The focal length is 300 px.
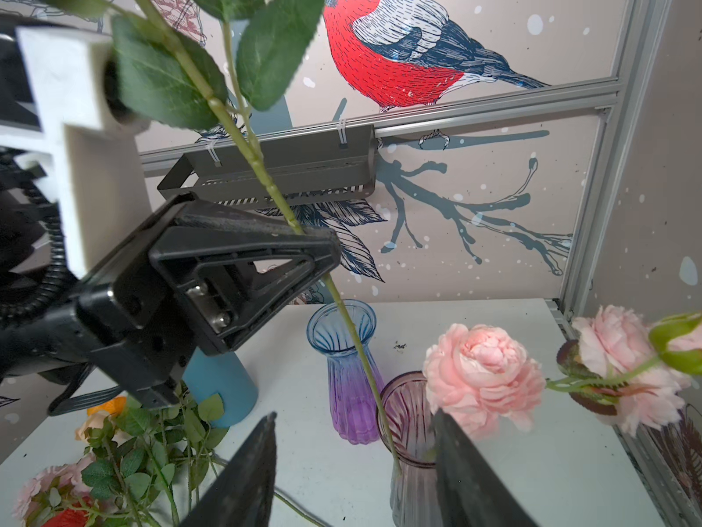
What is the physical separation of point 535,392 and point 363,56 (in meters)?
0.556

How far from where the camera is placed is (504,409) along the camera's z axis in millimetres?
185

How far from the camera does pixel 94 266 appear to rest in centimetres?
12.3

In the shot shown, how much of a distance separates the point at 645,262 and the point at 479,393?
1.503 feet

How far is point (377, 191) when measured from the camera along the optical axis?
0.657 metres

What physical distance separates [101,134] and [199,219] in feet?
0.155

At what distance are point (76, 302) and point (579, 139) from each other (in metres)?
0.698

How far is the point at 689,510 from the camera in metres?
0.396

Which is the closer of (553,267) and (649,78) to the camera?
(649,78)

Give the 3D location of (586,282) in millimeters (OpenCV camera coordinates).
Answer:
(509, 37, 627)

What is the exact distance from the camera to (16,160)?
11.4 centimetres

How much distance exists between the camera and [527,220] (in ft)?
2.041

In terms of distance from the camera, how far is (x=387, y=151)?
607 mm

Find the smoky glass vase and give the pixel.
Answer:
(411, 456)

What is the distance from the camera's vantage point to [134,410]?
577 mm

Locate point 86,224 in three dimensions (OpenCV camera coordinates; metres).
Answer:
(-0.105, -0.015, 0.119)

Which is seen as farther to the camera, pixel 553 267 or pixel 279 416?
pixel 553 267

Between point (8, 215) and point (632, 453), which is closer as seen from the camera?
point (8, 215)
